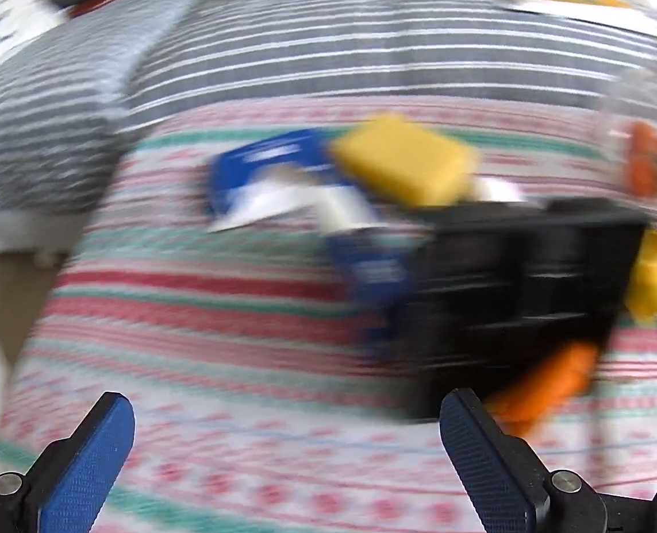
<question>What's the camera depth reading for pixel (x=449, y=109) in m? Format: JSON</question>
<answer>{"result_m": 0.341}</answer>
<question>Work out how far pixel (x=100, y=351) is from the camera's viewpoint. In m, please. Format: JSON</question>
<answer>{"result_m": 0.230}</answer>
<question>Can you tell me which is farther away, pixel (x=517, y=385) or pixel (x=161, y=41)? Format: JSON</question>
<answer>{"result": "pixel (x=161, y=41)"}</answer>
<question>Which one is less deep in the scene, pixel (x=102, y=268) or pixel (x=104, y=362)? Format: JSON</question>
<answer>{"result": "pixel (x=104, y=362)"}</answer>
